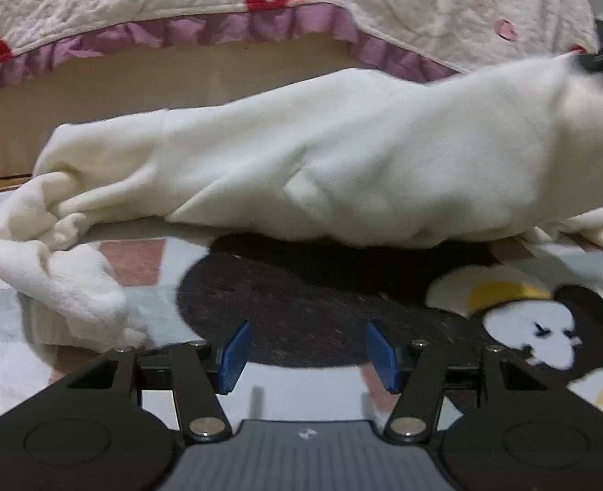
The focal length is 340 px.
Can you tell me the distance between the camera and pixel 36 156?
434 mm

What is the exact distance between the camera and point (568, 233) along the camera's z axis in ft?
1.374

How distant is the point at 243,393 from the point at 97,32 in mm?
476

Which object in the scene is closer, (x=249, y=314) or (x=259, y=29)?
(x=249, y=314)

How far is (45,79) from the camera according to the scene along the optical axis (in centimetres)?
36.7

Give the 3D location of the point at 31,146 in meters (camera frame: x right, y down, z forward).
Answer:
(-0.454, -0.167, 0.422)

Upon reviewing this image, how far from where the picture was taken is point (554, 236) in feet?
1.291

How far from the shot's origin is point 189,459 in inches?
1.99

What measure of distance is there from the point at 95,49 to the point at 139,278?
34.1cm

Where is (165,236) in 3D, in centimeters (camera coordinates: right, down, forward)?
(-13.6, -0.9, 32.2)

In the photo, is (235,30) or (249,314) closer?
(249,314)

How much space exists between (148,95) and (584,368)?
60.3 cm

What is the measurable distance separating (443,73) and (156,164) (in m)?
0.449

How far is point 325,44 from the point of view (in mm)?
425

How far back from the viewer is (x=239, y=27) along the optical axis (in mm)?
390

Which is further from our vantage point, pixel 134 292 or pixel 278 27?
pixel 278 27

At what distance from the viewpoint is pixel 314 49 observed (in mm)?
431

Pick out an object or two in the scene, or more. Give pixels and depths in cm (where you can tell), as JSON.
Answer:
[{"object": "bed", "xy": [117, 97], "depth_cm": 41.9}, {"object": "cream fleece garment", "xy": [347, 156]}, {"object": "sleeve", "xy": [67, 280]}]
